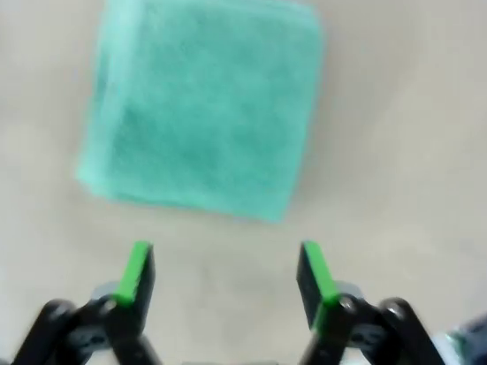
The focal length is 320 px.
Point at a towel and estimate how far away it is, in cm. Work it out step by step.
Location: (202, 100)
Opposite edges: (94, 76), (312, 110)
Size in the image = sqrt((312 - 94)^2 + (110 - 76)^2) = 221 px
Actual size ≈ 18.3 cm
Depth = focal length * actual size / size in the image = 320 * 18.3 / 221 = 26.5 cm
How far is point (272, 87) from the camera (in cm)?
25.1
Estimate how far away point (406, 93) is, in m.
0.260
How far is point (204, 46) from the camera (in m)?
0.241
